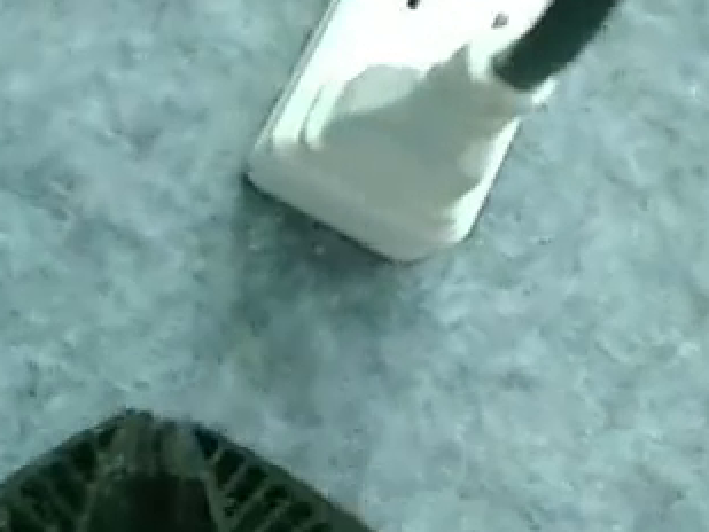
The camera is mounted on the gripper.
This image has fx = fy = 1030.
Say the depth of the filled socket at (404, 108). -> It's about 0.125 metres away.
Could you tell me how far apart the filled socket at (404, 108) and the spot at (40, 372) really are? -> 0.062 metres
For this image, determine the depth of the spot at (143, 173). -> 0.149 metres.
